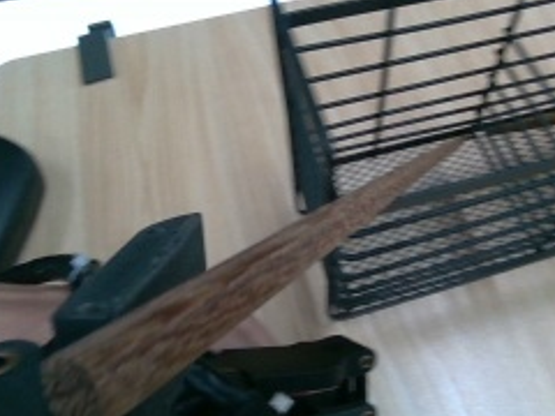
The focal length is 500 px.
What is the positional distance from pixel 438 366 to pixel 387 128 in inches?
5.18

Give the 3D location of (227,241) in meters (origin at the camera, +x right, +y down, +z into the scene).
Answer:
(-0.026, 0.018, 0.281)

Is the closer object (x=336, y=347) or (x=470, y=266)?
(x=336, y=347)

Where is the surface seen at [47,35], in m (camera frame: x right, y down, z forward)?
(-0.491, -0.373, 1.167)

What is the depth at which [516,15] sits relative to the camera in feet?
0.62

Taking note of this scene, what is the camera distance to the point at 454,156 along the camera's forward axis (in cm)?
28.3

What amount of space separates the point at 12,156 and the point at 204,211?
0.346 feet

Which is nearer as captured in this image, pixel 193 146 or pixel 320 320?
pixel 320 320

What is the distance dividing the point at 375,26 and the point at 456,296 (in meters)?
0.20

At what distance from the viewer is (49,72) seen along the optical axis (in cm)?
35.7

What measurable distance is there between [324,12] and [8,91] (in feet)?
0.86

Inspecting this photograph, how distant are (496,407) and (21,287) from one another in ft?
0.69

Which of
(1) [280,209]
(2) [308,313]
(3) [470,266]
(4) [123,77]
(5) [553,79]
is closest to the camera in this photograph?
(3) [470,266]

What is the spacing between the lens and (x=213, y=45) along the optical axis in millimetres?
354

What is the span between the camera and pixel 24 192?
0.29 m

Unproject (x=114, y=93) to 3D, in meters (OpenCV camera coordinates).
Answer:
(-0.103, -0.074, 0.342)

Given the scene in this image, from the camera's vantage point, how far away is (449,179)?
0.28m

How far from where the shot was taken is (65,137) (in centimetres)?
32.9

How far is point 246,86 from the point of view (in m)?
0.33

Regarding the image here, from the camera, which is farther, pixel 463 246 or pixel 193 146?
pixel 193 146

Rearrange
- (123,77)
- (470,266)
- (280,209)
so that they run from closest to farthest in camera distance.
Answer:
(470,266)
(280,209)
(123,77)

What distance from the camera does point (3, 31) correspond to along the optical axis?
114.0 cm

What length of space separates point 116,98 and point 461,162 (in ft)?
0.72
